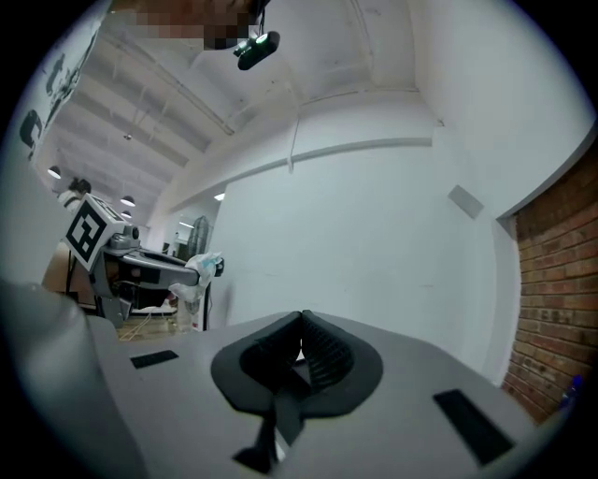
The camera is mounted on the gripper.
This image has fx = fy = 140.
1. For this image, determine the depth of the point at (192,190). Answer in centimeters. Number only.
257
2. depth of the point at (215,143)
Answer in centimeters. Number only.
285
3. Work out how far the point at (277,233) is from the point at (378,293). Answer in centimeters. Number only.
94
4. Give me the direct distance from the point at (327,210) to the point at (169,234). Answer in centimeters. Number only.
464
